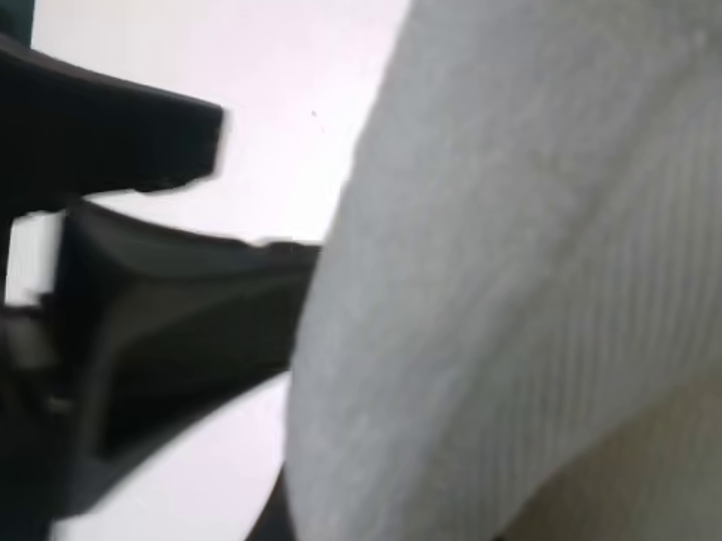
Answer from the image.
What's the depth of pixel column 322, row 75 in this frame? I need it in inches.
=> 13.0 in
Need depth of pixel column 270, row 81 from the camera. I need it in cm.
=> 35.7 cm
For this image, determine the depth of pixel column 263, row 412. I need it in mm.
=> 362 mm
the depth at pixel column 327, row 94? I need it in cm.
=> 32.9 cm
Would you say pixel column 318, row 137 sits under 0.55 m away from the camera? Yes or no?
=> yes
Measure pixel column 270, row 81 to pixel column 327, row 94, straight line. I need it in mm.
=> 39 mm
